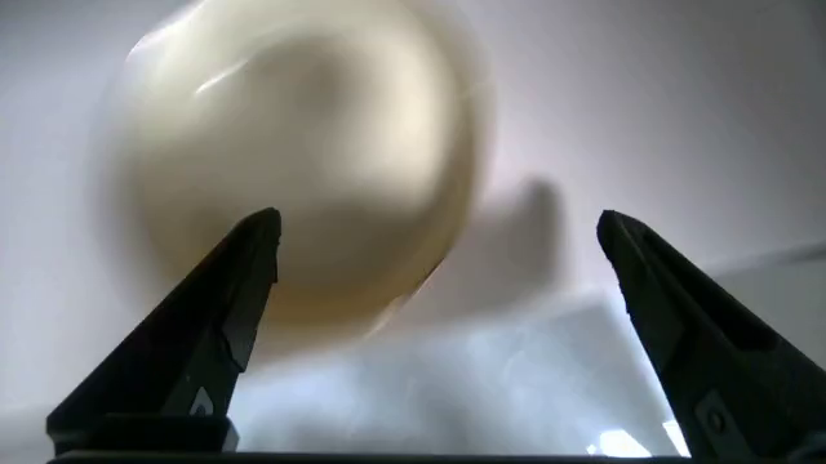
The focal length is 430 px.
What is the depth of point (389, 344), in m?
0.162
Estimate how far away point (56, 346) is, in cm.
18.2
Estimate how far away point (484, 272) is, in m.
0.162
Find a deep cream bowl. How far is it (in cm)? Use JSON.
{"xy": [337, 102], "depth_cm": 17.9}
